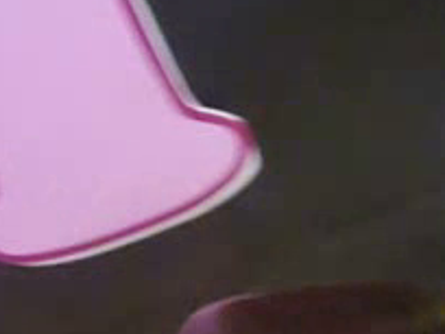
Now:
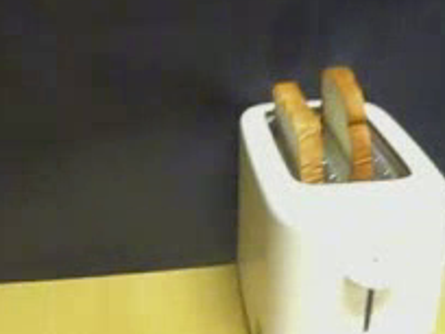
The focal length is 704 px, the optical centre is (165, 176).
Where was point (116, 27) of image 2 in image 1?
[377, 219]
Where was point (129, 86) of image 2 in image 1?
[401, 270]
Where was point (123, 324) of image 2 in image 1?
out of view
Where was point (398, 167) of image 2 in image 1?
out of view
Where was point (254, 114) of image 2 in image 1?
out of view
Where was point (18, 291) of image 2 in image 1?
out of view
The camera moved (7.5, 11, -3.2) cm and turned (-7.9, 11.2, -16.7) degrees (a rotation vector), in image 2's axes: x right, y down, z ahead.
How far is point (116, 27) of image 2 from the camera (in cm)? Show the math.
Match in image 1: (377, 219)
Lens distortion: too large to triangulate
Depth ≈ 46.7 cm
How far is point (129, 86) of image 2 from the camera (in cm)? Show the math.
Match in image 1: (401, 270)
Lens distortion: too large to triangulate
Depth ≈ 50.0 cm
